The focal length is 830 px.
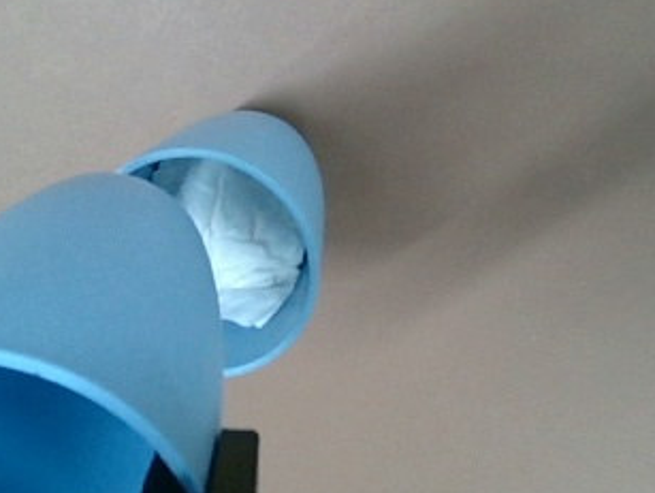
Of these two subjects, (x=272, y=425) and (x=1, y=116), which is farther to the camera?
(x=272, y=425)

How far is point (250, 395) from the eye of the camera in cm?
40.0

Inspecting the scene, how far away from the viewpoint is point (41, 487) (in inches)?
7.30

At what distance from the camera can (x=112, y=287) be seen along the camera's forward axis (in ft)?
0.47

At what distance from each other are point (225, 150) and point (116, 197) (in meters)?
0.09

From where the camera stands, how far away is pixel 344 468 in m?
0.41

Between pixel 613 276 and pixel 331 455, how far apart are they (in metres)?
0.16

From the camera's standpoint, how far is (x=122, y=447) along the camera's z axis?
19.4 centimetres

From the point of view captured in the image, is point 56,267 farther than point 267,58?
No

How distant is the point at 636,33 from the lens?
0.32 meters

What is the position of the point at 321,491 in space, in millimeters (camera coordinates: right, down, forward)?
(-4, 120, 417)

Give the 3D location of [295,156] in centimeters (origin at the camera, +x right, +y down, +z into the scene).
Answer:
(-1.3, -3.4, 31.2)

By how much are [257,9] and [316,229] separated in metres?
0.11

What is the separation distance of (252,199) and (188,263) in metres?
0.13

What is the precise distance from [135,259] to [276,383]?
251mm

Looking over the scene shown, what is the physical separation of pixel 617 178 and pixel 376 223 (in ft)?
0.33

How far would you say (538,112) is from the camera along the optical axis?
336 mm

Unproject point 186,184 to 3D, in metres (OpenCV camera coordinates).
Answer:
(-0.052, -0.023, 0.297)

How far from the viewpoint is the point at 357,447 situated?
406 millimetres

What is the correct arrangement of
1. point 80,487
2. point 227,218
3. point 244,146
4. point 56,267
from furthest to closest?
1. point 227,218
2. point 244,146
3. point 80,487
4. point 56,267

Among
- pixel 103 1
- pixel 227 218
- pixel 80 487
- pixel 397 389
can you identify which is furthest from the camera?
pixel 397 389

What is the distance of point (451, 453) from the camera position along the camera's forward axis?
40.2 centimetres
